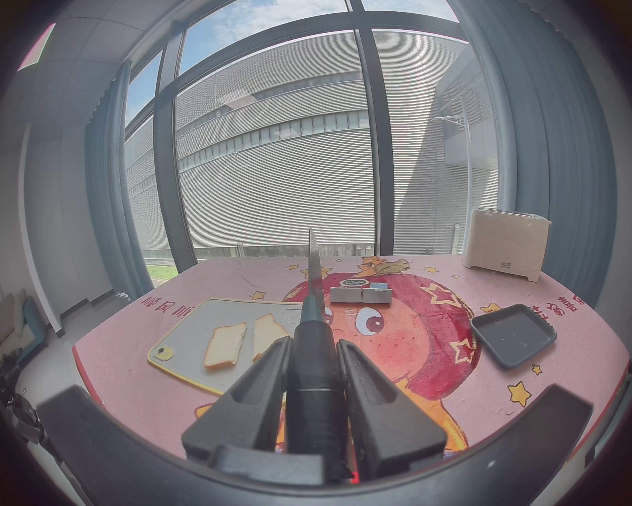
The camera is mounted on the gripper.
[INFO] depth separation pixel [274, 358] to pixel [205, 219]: 107.5 cm
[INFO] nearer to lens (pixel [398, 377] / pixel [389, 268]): pixel [398, 377]
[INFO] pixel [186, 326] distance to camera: 26.6 cm
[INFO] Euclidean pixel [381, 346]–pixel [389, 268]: 26.6 cm
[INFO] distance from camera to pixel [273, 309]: 31.5 cm
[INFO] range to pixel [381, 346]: 21.6 cm
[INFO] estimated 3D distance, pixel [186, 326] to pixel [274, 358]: 31.3 cm
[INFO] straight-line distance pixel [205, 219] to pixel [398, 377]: 139.4 cm
